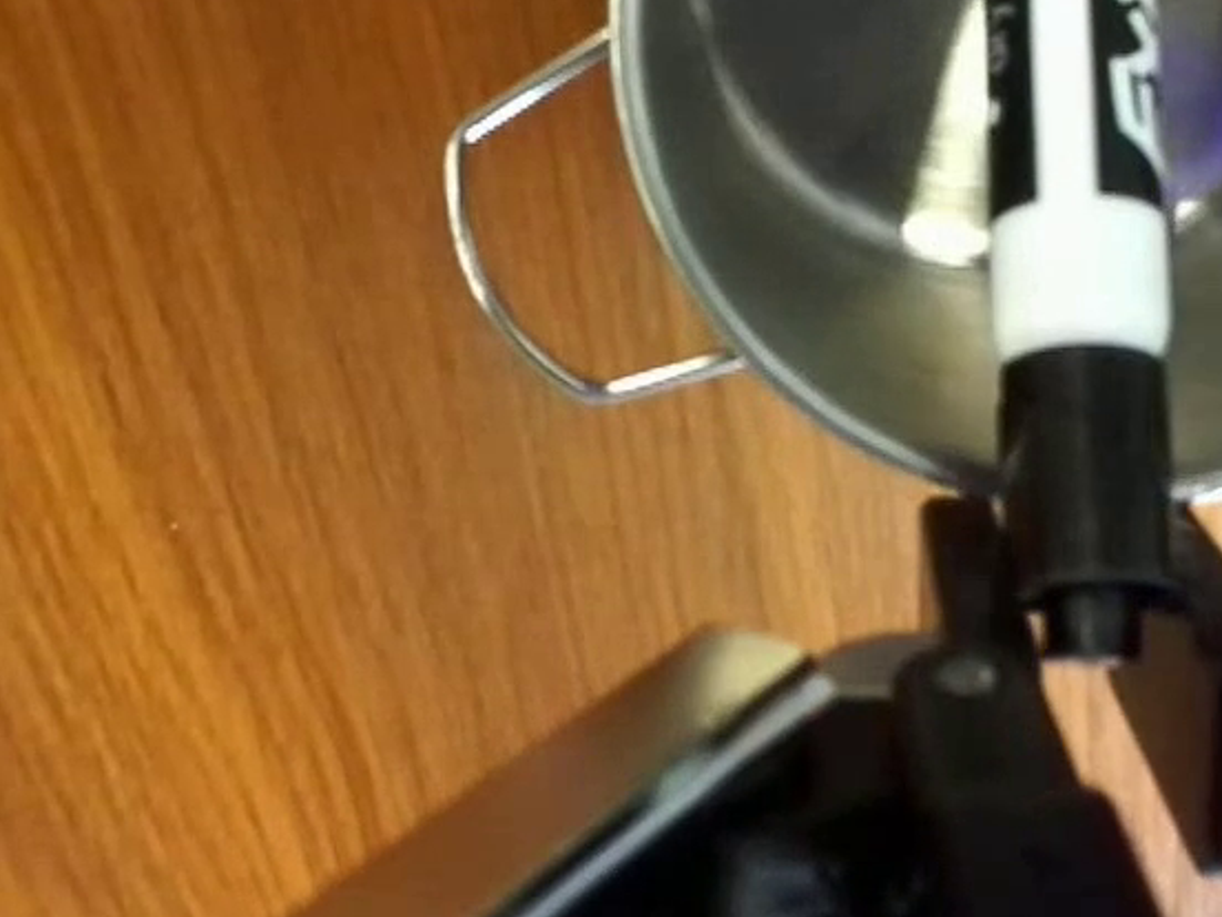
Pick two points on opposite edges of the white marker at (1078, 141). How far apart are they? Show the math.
Actual size ~ 1.7 cm
Opposite edges: (988, 145), (1159, 138)
Size in the image = sqrt((1159 - 988)**2 + (145 - 138)**2) = 171 px
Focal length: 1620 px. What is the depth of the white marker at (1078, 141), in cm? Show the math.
Depth = focal length * actual size / size in the image = 1620 * 1.7 / 171 = 16.1 cm
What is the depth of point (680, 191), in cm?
16.1
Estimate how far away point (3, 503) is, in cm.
23.6
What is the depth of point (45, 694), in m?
0.249
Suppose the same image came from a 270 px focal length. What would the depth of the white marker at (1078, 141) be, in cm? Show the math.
Depth = focal length * actual size / size in the image = 270 * 1.7 / 171 = 2.7 cm
